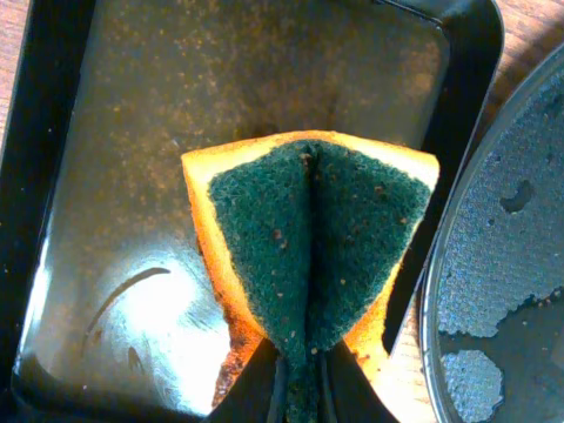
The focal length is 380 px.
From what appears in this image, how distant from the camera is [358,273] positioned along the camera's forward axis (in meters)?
0.08

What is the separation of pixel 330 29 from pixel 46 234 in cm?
17.6

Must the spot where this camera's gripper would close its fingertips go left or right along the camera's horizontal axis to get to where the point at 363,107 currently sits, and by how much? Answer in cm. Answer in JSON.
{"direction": "right", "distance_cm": 3.9}

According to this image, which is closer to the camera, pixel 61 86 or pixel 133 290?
pixel 61 86

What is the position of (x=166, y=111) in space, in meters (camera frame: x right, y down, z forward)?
(-0.057, -0.050, 0.192)

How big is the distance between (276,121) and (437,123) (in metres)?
0.09

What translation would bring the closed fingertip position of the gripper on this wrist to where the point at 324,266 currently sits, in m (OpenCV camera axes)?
(0.005, -0.022, -0.013)

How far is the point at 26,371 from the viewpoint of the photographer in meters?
0.21

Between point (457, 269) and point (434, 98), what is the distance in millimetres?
99

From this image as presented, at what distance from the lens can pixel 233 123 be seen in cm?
19.5

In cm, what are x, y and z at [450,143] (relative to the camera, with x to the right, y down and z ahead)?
(8.6, -3.4, 18.9)

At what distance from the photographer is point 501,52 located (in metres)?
0.16

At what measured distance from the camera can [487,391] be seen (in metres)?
0.23

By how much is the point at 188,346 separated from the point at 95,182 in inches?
3.92

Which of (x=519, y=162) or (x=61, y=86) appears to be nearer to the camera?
(x=61, y=86)

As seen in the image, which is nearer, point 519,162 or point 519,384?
point 519,162

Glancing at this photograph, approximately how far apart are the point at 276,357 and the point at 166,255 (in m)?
0.14

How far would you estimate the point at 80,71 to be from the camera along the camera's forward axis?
7.31 inches

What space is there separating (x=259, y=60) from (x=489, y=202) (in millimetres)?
150

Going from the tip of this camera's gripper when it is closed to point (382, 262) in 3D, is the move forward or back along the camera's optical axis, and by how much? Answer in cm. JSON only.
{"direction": "back", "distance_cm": 1.9}

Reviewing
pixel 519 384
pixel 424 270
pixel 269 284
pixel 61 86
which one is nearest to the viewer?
pixel 269 284

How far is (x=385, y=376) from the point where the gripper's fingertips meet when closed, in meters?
0.16

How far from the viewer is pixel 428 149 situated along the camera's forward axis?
0.20 meters

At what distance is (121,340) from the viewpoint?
21.0 centimetres

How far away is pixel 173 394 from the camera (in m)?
0.22

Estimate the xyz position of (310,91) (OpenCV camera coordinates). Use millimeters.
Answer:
(15, -62, 195)

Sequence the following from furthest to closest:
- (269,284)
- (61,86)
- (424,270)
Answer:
(424,270) → (61,86) → (269,284)
